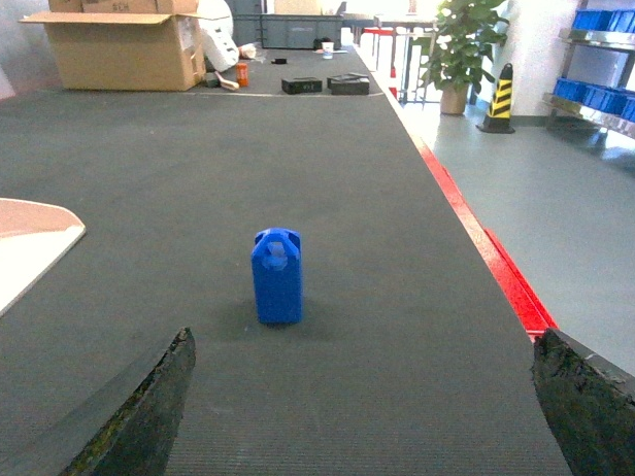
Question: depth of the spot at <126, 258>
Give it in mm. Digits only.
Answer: 522

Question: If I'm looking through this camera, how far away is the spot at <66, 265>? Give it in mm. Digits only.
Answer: 508

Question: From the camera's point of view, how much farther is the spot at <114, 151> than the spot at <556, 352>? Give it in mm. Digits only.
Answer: 814

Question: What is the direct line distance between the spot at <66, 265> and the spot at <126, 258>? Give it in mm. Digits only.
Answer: 69

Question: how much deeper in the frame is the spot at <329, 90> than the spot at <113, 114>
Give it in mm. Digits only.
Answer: 351

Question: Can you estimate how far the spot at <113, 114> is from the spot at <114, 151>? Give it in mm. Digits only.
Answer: 371

